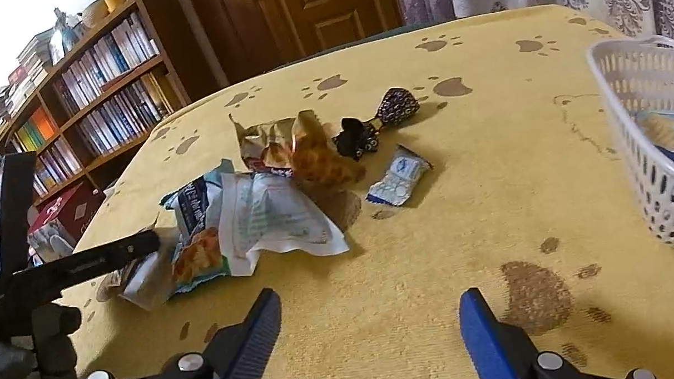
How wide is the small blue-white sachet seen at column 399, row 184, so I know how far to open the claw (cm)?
I'd estimate 2.2 cm.

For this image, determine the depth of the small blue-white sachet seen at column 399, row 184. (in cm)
I'd say 22.4 cm.

